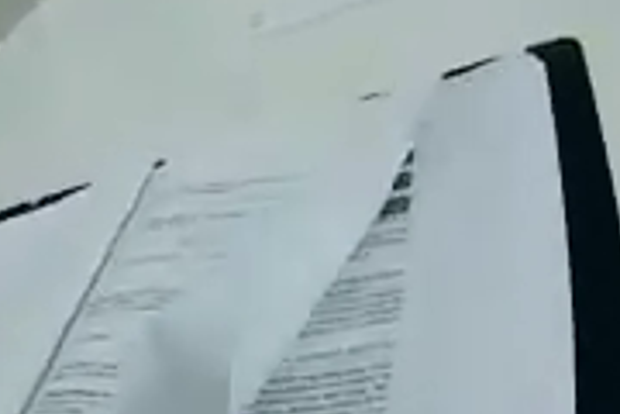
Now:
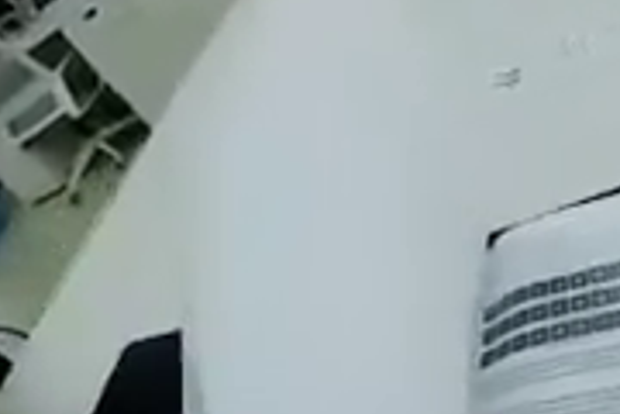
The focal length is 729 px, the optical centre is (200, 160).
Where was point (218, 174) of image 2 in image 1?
[6, 103]
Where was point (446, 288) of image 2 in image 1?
[119, 199]
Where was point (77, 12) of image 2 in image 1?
out of view
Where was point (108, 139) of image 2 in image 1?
out of view
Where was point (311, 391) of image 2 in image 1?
out of view
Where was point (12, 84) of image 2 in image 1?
out of view
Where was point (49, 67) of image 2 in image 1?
out of view
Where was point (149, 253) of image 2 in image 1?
out of view
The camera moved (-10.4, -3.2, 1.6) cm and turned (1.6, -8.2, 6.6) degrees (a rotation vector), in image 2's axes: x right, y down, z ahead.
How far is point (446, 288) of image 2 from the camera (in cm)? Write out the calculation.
Same point in image 1: (119, 199)
Lens distortion: too large to triangulate
Estimated depth ≈ 33.4 cm
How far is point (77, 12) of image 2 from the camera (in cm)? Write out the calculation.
Same point in image 1: out of view, so can't triangulate
Estimated depth ≈ 299.9 cm
